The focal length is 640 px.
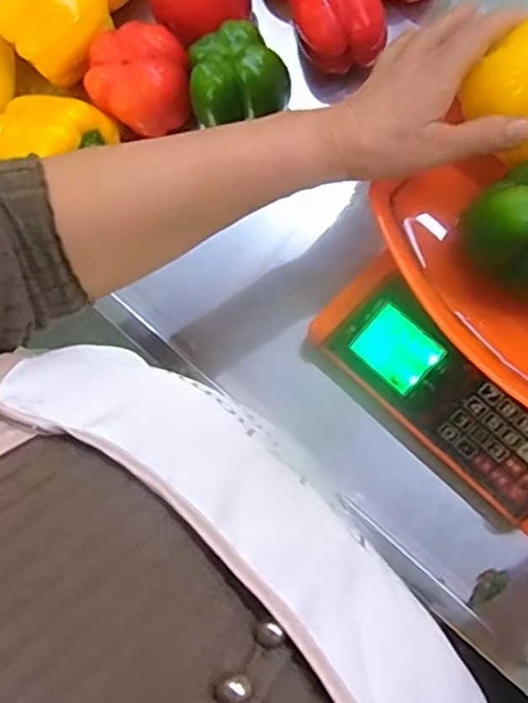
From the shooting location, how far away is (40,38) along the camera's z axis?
512 mm

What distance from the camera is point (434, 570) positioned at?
1.700 feet

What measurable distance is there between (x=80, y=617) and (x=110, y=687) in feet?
0.058

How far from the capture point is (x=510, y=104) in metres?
0.367

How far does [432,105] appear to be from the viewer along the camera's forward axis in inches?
14.45

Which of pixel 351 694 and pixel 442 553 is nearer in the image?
pixel 351 694

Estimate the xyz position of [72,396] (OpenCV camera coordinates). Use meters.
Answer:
(-0.065, 0.015, 0.227)

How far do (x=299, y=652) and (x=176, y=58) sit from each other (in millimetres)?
447

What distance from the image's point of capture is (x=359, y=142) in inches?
14.57

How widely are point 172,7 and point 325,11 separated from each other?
12.9cm

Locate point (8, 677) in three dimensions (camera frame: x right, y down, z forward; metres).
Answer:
(-0.056, 0.071, 0.155)

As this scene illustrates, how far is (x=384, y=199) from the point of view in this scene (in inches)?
16.98

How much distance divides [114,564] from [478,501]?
39.8 centimetres

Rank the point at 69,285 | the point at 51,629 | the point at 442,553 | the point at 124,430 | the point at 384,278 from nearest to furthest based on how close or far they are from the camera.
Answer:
the point at 51,629 < the point at 124,430 < the point at 69,285 < the point at 384,278 < the point at 442,553

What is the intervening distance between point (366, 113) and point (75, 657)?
0.315 meters

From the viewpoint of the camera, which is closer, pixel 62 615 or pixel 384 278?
pixel 62 615

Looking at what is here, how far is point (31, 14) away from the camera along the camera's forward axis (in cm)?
50.3

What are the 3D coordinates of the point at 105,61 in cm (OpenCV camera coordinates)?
(-12.9, -23.7, 51.2)

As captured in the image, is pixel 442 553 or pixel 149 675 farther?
pixel 442 553

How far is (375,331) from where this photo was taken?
1.612ft

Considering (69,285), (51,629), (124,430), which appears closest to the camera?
(51,629)

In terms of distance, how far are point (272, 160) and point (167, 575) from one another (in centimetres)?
24.4

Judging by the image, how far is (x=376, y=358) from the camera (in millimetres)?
499
